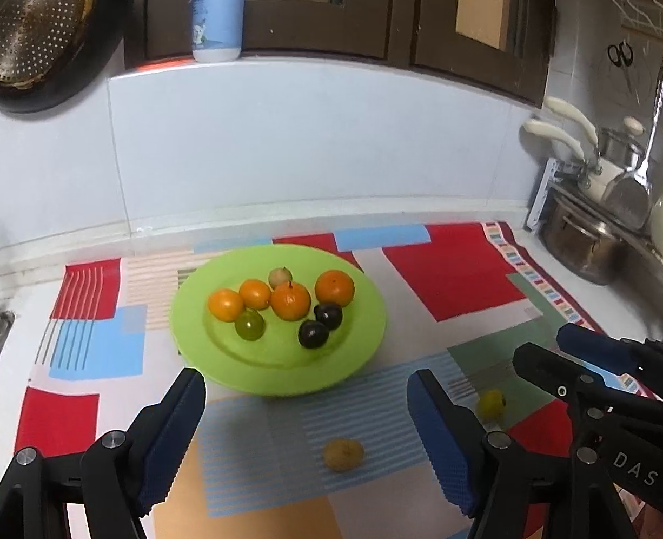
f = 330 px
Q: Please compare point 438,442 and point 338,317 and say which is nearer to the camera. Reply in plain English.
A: Looks like point 438,442.
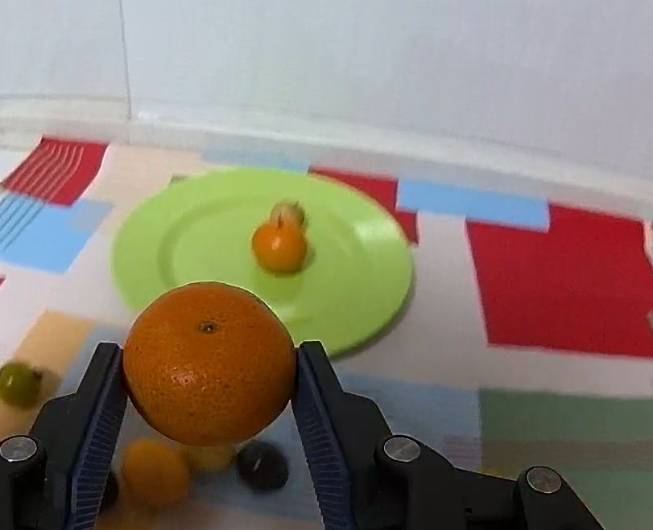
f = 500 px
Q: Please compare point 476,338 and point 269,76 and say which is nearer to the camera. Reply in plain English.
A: Looks like point 476,338.
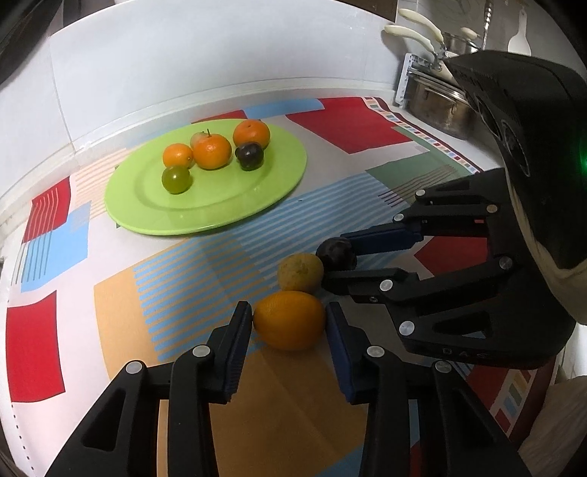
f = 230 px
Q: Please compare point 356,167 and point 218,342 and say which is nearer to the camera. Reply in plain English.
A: Looks like point 218,342.
